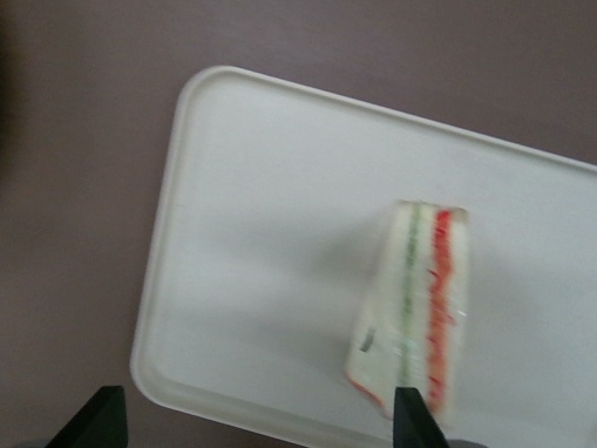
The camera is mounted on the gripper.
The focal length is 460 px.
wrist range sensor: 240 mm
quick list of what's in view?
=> pale tray, wrapped sandwich, brown surface, black gripper fingers
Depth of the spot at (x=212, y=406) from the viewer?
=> 36.7cm.
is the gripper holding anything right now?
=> nothing clearly held; jaws are open
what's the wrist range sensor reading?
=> The wrist range sensor reads 240 mm.
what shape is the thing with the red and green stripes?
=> roughly a triangular wedge
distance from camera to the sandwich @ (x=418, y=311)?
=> 28.0cm.
